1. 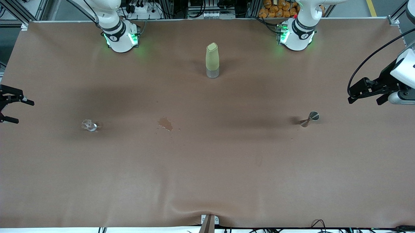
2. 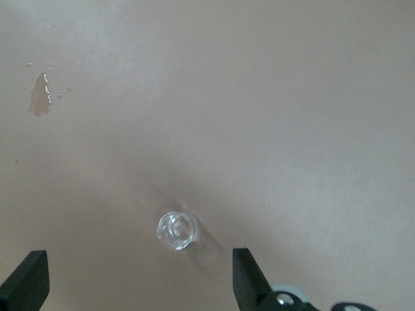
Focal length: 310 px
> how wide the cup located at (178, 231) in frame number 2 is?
6.8 centimetres
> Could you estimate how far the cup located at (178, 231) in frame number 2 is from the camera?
48.2 centimetres
